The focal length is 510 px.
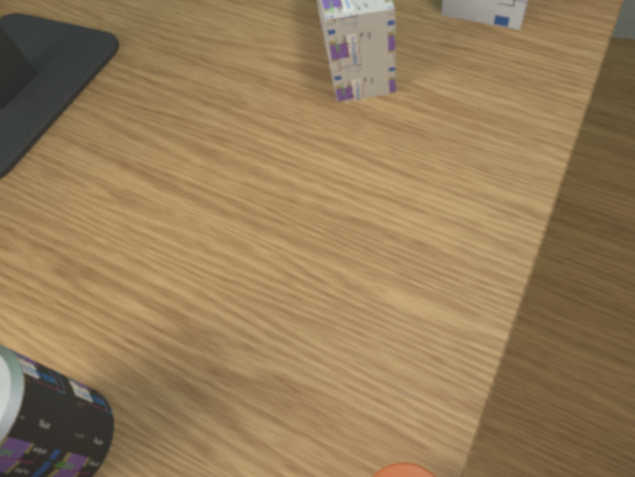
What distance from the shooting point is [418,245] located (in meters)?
0.418

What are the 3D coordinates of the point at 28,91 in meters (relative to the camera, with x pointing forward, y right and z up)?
(0.560, -0.297, 0.155)

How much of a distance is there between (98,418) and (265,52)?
0.389 metres

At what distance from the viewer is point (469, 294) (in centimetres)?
39.1

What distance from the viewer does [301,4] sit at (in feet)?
1.956

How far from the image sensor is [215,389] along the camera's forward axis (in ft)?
1.266

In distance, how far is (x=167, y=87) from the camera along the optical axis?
21.71 inches

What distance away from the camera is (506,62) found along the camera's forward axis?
0.508 metres

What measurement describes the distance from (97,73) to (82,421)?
1.256ft

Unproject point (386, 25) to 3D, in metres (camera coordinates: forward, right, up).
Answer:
(0.433, 0.061, 0.188)

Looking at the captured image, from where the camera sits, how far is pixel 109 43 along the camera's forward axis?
1.917 ft

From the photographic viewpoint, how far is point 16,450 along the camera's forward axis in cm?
29.3
